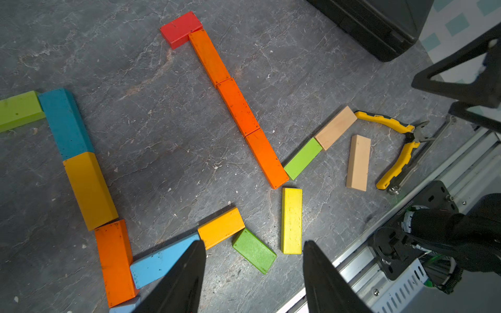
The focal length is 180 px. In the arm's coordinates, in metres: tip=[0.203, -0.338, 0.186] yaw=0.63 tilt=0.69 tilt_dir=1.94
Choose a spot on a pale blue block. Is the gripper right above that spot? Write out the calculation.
Pale blue block: pixel (165, 262)
Going straight down, the gripper lands at: (229, 212)
Offset right in the picture ≈ -0.081 m
Offset up in the picture ≈ -0.056 m
Picture right, in the arm's axes = (cos(yaw), sin(yaw)) = (cos(0.63), sin(0.63)) = (0.808, 0.589)
Picture up, in the arm's axes = (-sin(yaw), cos(yaw)) = (-0.589, 0.808)
Move = offset right · picture right + offset up · picture up = -0.081 · (0.808, 0.589) + (-0.056) · (-0.589, 0.808) = (-0.032, -0.093) m
Target = tip + move = (0.203, -0.338) + (-0.032, -0.093) = (0.171, -0.431) m
Length of the move = √((-0.032)² + (-0.093)²) = 0.098 m
Lined up (within 0.02 m)? 0.098 ≥ 0.02, so no
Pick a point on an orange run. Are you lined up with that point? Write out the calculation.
Orange run: pixel (238, 108)
Going straight down, the gripper lands at: (229, 212)
Offset right in the picture ≈ 0.011 m
Offset up in the picture ≈ 0.147 m
Picture right, in the arm's axes = (cos(yaw), sin(yaw)) = (cos(0.63), sin(0.63)) = (0.808, 0.589)
Picture up, in the arm's axes = (-sin(yaw), cos(yaw)) = (-0.589, 0.808)
Move = offset right · picture right + offset up · picture up = 0.011 · (0.808, 0.589) + 0.147 · (-0.589, 0.808) = (-0.078, 0.125) m
Target = tip + move = (0.203, -0.338) + (-0.078, 0.125) = (0.125, -0.213) m
Length of the move = √((-0.078)² + 0.125²) = 0.147 m
Lined up (within 0.02 m)? 0.147 ≥ 0.02, so no
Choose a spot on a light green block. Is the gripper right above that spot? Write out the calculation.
Light green block: pixel (302, 158)
Going straight down, the gripper lands at: (229, 212)
Offset right in the picture ≈ 0.116 m
Offset up in the picture ≈ 0.076 m
Picture right, in the arm's axes = (cos(yaw), sin(yaw)) = (cos(0.63), sin(0.63)) = (0.808, 0.589)
Picture up, in the arm's axes = (-sin(yaw), cos(yaw)) = (-0.589, 0.808)
Move = offset right · picture right + offset up · picture up = 0.116 · (0.808, 0.589) + 0.076 · (-0.589, 0.808) = (0.049, 0.130) m
Target = tip + move = (0.203, -0.338) + (0.049, 0.130) = (0.252, -0.208) m
Length of the move = √(0.049² + 0.130²) = 0.139 m
Lined up (within 0.02 m)? 0.139 ≥ 0.02, so no
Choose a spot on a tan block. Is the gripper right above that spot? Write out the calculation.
Tan block: pixel (335, 127)
Going straight down, the gripper lands at: (229, 212)
Offset right in the picture ≈ 0.182 m
Offset up in the picture ≈ 0.129 m
Picture right, in the arm's axes = (cos(yaw), sin(yaw)) = (cos(0.63), sin(0.63)) = (0.808, 0.589)
Picture up, in the arm's axes = (-sin(yaw), cos(yaw)) = (-0.589, 0.808)
Move = offset right · picture right + offset up · picture up = 0.182 · (0.808, 0.589) + 0.129 · (-0.589, 0.808) = (0.071, 0.211) m
Target = tip + move = (0.203, -0.338) + (0.071, 0.211) = (0.274, -0.127) m
Length of the move = √(0.071² + 0.211²) = 0.223 m
Lined up (within 0.02 m)? 0.223 ≥ 0.02, so no
